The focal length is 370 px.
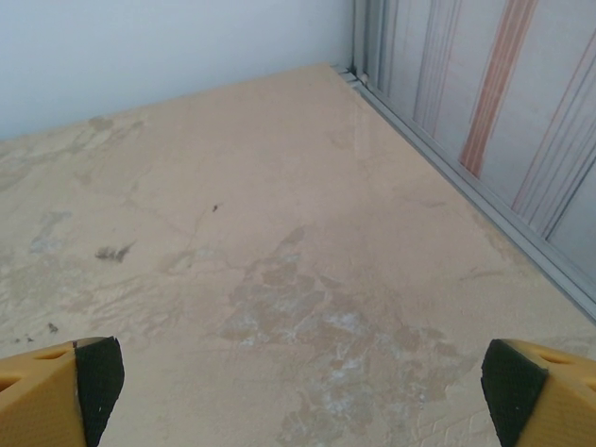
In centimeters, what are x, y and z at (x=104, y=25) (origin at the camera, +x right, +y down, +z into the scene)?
(-25.3, -25.9, 48.0)

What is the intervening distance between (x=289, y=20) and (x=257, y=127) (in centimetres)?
21.6

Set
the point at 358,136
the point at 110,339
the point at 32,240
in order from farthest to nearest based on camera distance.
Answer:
the point at 358,136 > the point at 32,240 > the point at 110,339

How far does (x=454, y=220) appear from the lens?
325mm

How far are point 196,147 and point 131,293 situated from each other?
199mm

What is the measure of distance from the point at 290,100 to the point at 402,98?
0.160 m

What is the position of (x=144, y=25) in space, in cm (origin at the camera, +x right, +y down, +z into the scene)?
(-20.8, -26.7, 49.6)

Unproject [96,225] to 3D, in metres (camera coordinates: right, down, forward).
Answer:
(-0.194, 0.002, 0.357)

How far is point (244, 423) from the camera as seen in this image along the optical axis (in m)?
0.227

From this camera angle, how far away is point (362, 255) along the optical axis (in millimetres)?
307

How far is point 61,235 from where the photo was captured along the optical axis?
1.153ft

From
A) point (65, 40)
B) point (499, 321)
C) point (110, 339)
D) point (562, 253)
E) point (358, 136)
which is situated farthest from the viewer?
point (65, 40)

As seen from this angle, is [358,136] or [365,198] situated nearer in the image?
[365,198]

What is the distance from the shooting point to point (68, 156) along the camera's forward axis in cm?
44.3

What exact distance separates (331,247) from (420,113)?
27.2 cm

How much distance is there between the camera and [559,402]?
2.67 inches

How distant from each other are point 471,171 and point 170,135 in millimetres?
360

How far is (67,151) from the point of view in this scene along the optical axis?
17.78 inches

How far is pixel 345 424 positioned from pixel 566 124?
0.285 meters

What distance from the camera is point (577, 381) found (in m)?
0.069

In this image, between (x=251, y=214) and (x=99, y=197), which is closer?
(x=251, y=214)

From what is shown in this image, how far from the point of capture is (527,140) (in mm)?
336

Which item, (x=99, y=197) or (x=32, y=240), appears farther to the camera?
(x=99, y=197)
